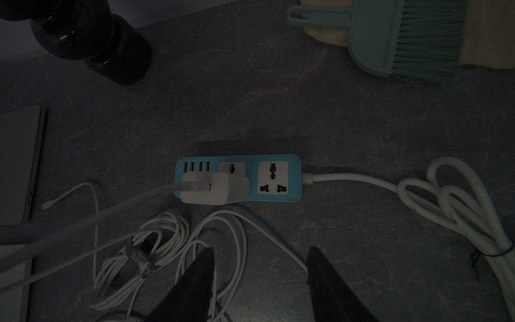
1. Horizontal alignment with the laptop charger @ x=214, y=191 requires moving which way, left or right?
left
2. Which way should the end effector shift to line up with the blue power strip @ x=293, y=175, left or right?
right
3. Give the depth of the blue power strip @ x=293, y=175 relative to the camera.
195 mm
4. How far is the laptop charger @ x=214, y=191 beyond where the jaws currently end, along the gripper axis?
61 mm
